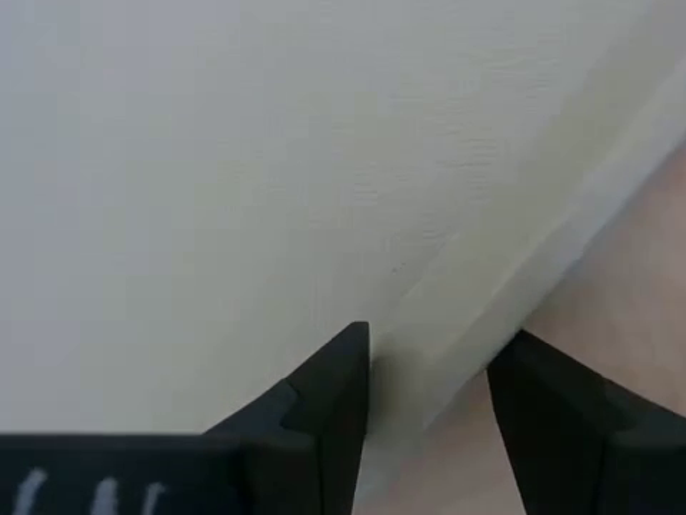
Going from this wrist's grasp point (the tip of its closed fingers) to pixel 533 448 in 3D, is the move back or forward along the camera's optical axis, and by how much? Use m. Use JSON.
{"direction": "back", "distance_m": 0.033}

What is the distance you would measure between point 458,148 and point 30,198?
116mm

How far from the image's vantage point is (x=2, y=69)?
13.3cm

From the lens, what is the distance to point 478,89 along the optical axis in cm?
10.8

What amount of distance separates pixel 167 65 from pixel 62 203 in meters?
0.047

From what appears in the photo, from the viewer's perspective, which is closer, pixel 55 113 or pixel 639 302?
pixel 639 302

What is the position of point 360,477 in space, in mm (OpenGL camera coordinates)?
(4, -53, -111)

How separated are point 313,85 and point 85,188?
0.223 feet

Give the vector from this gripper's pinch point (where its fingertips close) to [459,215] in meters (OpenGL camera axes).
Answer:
(0.009, 0.029, -0.002)

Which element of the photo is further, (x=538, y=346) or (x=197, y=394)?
(x=197, y=394)

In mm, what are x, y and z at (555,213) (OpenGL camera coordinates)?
(47, 10, -98)

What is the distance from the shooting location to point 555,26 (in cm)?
10.2

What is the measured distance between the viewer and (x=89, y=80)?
12.7 centimetres

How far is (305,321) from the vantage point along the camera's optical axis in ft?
0.383

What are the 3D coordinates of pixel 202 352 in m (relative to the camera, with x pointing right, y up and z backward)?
(-0.036, -0.025, -0.124)

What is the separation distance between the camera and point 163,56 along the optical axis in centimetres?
12.2

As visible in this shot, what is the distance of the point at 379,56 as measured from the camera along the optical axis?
4.35 inches

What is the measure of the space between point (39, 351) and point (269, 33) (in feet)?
0.348

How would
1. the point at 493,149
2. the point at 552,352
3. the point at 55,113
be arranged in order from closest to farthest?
the point at 552,352
the point at 493,149
the point at 55,113

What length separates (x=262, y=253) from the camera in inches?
4.67

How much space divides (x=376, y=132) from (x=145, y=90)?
0.062 metres

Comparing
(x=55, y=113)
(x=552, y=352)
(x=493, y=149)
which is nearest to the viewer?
(x=552, y=352)

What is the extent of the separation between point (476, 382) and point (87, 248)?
4.26 inches

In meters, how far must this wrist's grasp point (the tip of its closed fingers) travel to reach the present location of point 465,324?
0.011

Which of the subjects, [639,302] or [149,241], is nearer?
[639,302]

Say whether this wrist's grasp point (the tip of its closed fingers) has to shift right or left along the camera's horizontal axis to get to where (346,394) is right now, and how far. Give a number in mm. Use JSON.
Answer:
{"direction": "left", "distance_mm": 19}

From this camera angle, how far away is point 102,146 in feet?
0.416
